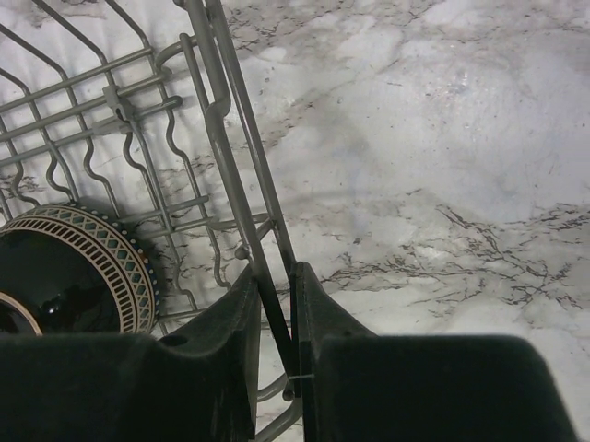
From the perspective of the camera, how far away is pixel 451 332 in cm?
22.6

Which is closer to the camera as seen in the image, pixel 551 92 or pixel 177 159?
pixel 551 92

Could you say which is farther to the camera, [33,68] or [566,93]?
[33,68]

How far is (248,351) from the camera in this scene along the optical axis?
8.5cm

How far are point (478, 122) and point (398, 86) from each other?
4.5 cm

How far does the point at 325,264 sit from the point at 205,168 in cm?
9.3

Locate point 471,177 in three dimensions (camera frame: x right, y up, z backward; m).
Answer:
(0.092, 0.025, -0.191)

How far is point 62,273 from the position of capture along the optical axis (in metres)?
0.189

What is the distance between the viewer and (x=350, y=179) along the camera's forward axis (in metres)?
0.203

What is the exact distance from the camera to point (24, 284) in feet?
0.595

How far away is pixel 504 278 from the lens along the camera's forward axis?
8.03 inches

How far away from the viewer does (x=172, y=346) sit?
0.227 feet

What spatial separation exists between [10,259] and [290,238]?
0.492ft

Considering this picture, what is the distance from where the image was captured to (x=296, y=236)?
0.720ft

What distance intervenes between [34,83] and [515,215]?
29.3 centimetres

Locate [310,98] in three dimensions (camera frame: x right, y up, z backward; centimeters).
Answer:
(0.7, 6.7, -19.4)

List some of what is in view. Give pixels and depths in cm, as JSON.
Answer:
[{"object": "brown bowl", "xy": [75, 277], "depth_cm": 19.1}]
